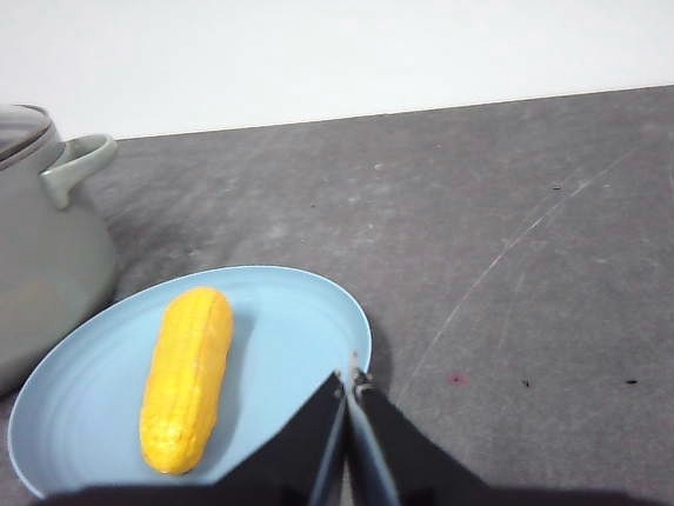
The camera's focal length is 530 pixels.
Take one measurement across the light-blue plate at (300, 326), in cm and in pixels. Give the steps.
Actual size ≈ 20.0 cm
Edge pixels: (31, 490), (319, 276)
Apparent size = √((319 - 31)² + (490 - 276)²) = 359 px
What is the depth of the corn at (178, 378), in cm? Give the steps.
Actual size ≈ 3.8 cm
Edge pixels: (149, 373), (220, 386)
Apparent size = √((220 - 149)² + (386 - 373)²) = 72 px
Depth = focal length · actual size / apparent size = 530 · 3.8 / 72 = 28.0 cm
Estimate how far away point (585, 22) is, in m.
0.65
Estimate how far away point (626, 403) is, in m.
0.27
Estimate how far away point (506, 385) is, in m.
0.29
